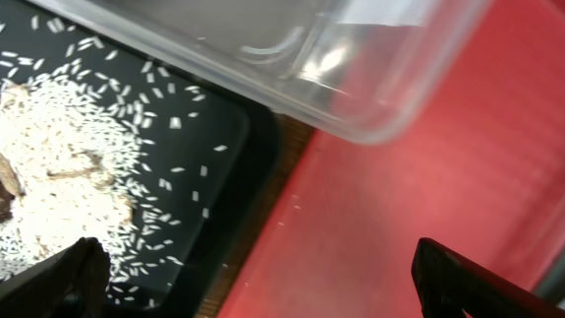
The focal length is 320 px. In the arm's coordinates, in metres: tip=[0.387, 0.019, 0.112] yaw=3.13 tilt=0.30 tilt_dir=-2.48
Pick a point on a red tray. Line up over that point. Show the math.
Red tray: pixel (464, 185)
Spot straight below the gripper: (216, 145)
Gap right in the image ≈ 0.212 m
Gap up in the image ≈ -0.050 m
Image right, in the arm's axes = (cos(yaw), sin(yaw)) = (cos(3.13), sin(3.13)) = (-1.000, 0.012)
Image up, in the arm's axes = (-sin(yaw), cos(yaw)) = (-0.012, -1.000)
Move = gap right * image right + gap up * image up = 0.212 * (-1.000, 0.012) + (-0.050) * (-0.012, -1.000) = (-0.211, 0.053) m
New position = tip + move = (0.387, 0.019) + (-0.211, 0.053) = (0.176, 0.072) m
Length of the move = sqrt((-0.211)^2 + 0.053^2) = 0.218 m
Already lined up (within 0.02 m)? 0.218 >= 0.02, so no
